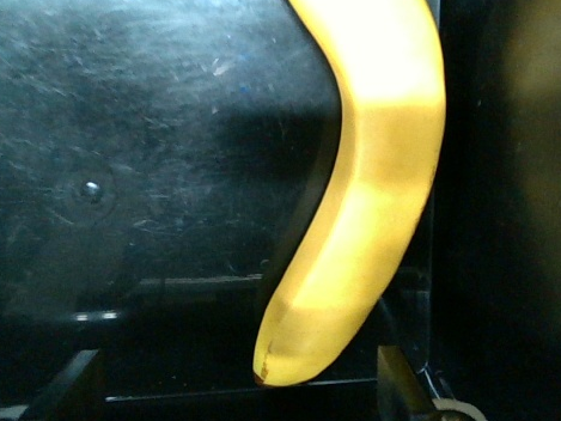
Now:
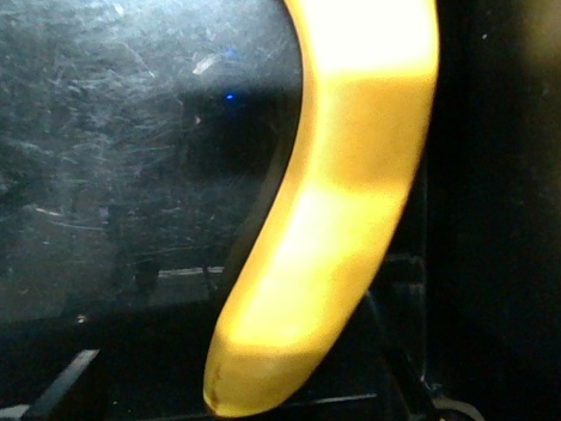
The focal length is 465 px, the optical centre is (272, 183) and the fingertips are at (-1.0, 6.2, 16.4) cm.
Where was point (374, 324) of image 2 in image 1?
[386, 322]
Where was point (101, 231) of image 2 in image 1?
[175, 236]
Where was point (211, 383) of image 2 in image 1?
[263, 353]
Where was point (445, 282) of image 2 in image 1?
[447, 286]
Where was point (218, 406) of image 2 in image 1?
[266, 374]
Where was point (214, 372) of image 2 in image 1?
[267, 344]
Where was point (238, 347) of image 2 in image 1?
[298, 313]
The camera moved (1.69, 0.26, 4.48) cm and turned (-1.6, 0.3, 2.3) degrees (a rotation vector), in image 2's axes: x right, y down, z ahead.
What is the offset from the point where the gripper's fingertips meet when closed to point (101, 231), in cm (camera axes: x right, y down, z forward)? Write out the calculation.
Same point in image 1: (175, 236)
Lens distortion: small
Without the rotation = (175, 236) rotated by (1.6, -0.3, -2.3) degrees = (175, 227)
Disparity in x = 175 - 101 = 74 px
Pixels from centre = 175 - 272 = -97 px
Depth = (focal length × move right - pixels from centre × move ahead) / disparity = (465 × 1.69 - (-97) × 4.48) / 74 = (785.85 - (-434.56)) / 74 = 1220.41 / 74 = 16.5 cm
Right of the camera = (x - centre x) × depth / focal length = (101 - 272) × 16.5 / 465 = -6.1 cm
Down from the camera = (y - centre y) × depth / focal length = (231 - 183) × 16.5 / 465 = 1.7 cm
From the fingertips = (right, down, depth) - fingertips = (-6.1, 1.7, 16.5) - (-1.0, 6.2, 16.4) = (-5.1, -4.5, 0.1) cm
Between the fingers? no
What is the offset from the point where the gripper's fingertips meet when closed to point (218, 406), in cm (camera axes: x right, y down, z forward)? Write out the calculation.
Same point in image 1: (266, 374)
Lens distortion: small
Without the rotation = (266, 374) rotated by (1.6, -0.3, -2.3) degrees = (271, 359)
Disparity in x = 271 - 218 = 53 px
Pixels from centre = 271 - 272 = -1 px
Depth = (focal length × move right - pixels from centre × move ahead) / disparity = (465 × 1.69 - (-1) × 4.48) / 53 = (785.85 - (-4.48)) / 53 = 790.33 / 53 = 14.9 cm
Right of the camera = (x - centre x) × depth / focal length = (218 - 272) × 14.9 / 465 = -1.7 cm
Down from the camera = (y - centre y) × depth / focal length = (406 - 183) × 14.9 / 465 = 7.1 cm
From the fingertips = (right, down, depth) - fingertips = (-1.7, 7.1, 14.9) - (-1.0, 6.2, 16.4) = (-0.7, 0.9, -1.5) cm
Between the fingers? yes
